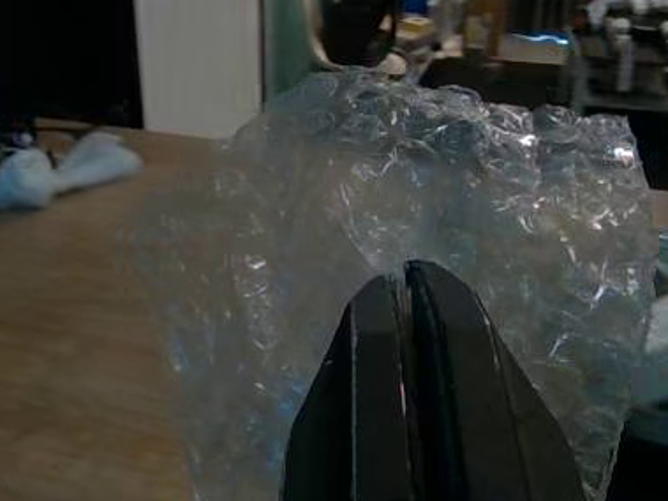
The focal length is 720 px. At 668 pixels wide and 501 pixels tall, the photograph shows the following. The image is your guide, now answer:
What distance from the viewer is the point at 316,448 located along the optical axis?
0.077 meters

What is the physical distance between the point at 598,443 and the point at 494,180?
0.049 meters

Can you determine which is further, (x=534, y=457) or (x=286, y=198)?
(x=286, y=198)

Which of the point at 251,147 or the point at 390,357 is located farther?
the point at 251,147

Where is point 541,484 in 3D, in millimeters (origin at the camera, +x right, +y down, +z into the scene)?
(20, 23, 71)

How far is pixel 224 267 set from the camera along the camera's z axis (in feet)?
0.460

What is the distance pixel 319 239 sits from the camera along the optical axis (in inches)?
5.24

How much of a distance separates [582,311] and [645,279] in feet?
0.047

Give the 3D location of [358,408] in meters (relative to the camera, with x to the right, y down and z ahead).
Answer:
(0.003, 0.016, 0.077)

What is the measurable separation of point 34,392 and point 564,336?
0.286 m

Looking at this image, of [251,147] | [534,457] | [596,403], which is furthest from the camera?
[251,147]

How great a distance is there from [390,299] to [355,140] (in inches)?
2.04

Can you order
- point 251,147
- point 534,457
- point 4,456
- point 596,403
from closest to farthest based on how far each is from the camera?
point 534,457, point 596,403, point 251,147, point 4,456

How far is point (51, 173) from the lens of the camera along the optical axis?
58.8 centimetres

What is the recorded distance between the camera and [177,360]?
138 mm

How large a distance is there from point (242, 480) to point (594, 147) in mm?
93

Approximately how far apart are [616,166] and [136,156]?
0.588 metres

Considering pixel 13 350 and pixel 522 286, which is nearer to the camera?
pixel 522 286

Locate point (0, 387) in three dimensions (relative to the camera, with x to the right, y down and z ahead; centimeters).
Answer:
(-15.6, 6.3, 34.6)

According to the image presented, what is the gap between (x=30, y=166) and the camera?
1.863 ft

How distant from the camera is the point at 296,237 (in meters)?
0.136

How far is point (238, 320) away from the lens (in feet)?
0.442

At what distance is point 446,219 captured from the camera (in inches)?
5.15
